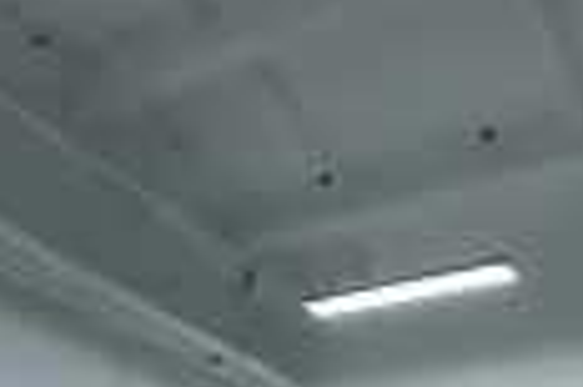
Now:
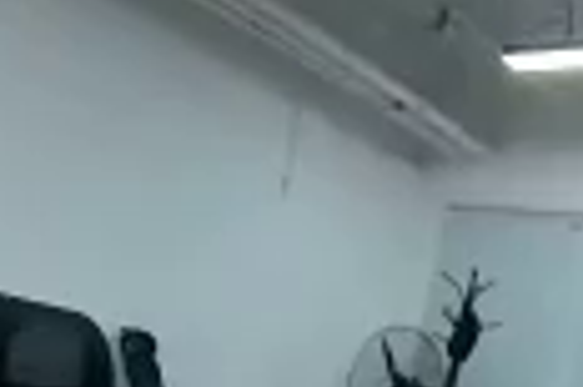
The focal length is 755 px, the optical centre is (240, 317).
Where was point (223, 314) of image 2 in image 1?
out of view
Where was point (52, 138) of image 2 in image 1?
out of view
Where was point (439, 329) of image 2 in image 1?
out of view
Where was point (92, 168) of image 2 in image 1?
out of view
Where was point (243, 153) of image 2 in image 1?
out of view
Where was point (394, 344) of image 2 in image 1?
out of view
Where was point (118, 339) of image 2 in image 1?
out of view
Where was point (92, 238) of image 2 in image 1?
out of view
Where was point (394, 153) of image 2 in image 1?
out of view
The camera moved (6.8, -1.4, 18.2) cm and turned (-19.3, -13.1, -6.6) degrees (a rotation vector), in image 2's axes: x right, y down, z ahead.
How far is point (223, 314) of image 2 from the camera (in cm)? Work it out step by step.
Match in image 1: out of view, so can't triangulate
Depth by eye ≈ 426.3 cm
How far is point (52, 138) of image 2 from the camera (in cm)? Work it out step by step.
Match in image 1: out of view, so can't triangulate
Depth by eye ≈ 347.7 cm
